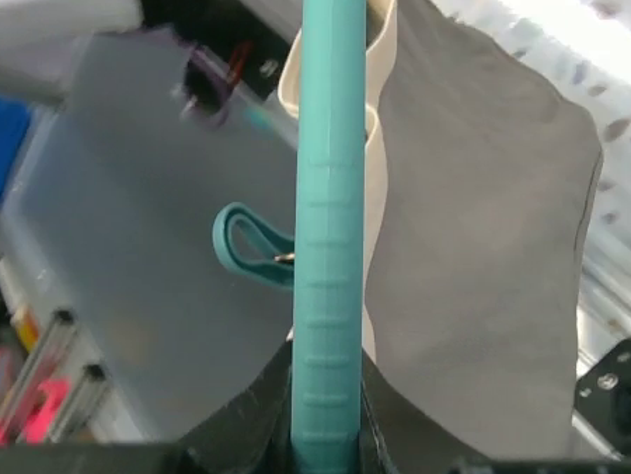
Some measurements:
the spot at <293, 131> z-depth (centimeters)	58.6
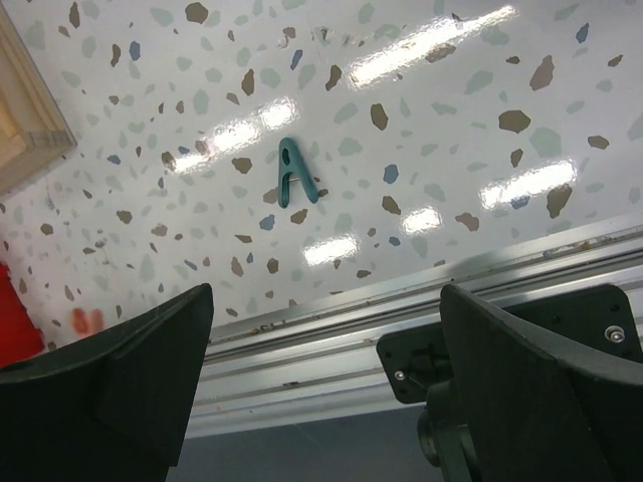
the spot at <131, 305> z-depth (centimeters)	44.7
